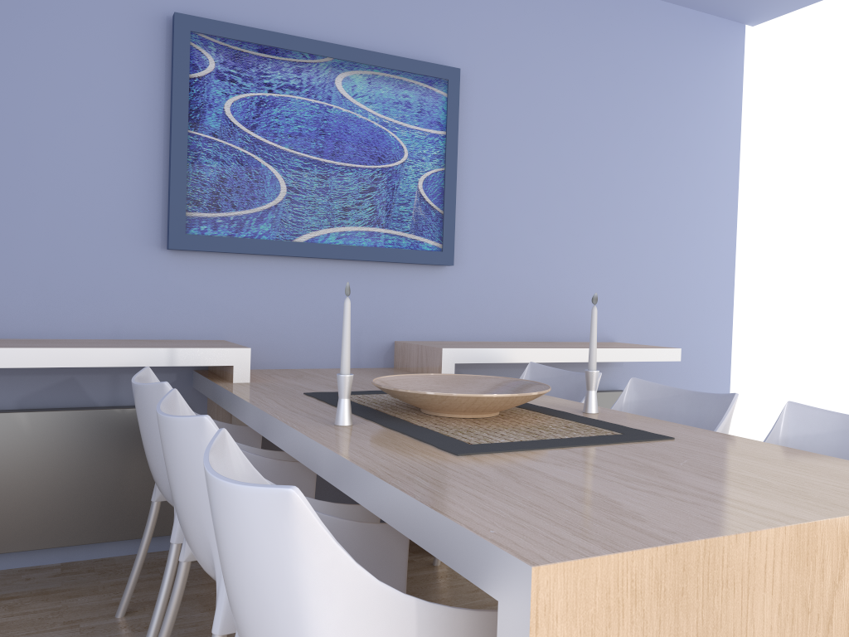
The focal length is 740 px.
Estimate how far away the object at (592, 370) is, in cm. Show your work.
Opposite edges: (596, 294), (589, 413)
Physical size: about 34.7 cm
Apparent size = sqrt((596 - 589)^2 + (413 - 294)^2) = 119 px
Depth = focal length * physical size / apparent size = 740 * 34.7 / 119 = 215.8 cm
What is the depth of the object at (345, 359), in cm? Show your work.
Opposite edges: (346, 285), (343, 426)
Physical size: about 34.1 cm
Apparent size = sqrt((346 - 343)^2 + (426 - 285)^2) = 141 px
Depth = focal length * physical size / apparent size = 740 * 34.1 / 141 = 179.0 cm
